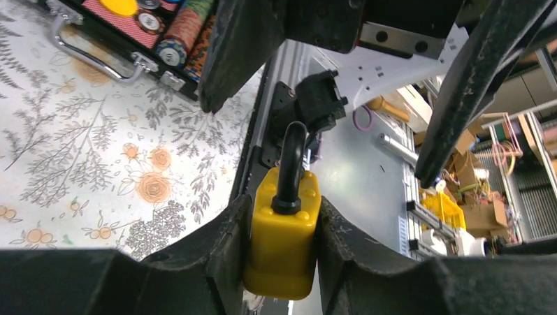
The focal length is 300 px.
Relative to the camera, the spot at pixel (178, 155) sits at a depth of 426 mm.
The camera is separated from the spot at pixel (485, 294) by 31 mm.
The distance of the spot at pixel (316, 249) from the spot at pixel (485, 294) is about 86 mm.
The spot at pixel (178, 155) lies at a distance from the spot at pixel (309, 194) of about 341 mm.
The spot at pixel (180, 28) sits 448 mm from the camera.
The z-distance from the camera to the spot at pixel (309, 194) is 122 mm.
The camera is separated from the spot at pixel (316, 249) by 114 mm.
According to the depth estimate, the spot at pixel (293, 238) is 105 mm from the camera.
